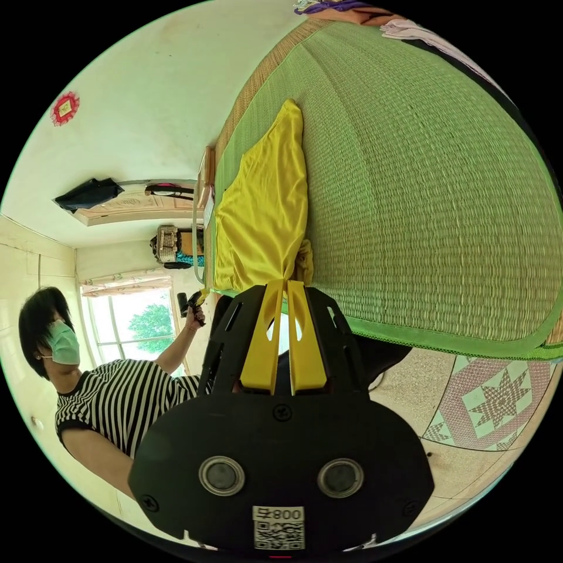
What's the 3D distance the point at column 173, row 231 to the point at column 137, row 250?
=> About 130 centimetres
what depth is the point at column 173, row 231 at
=> About 259 centimetres
Q: distance between the point at column 153, row 265 and the point at column 400, row 209?
=> About 430 centimetres
Find which of the point at column 176, row 265 and the point at column 328, row 267 lies farther from the camera.
=> The point at column 176, row 265
Along the viewing direction, how far away is the point at column 153, row 265?
=> About 307 centimetres
From the camera, how far is the point at column 137, row 250?
=> About 281 centimetres
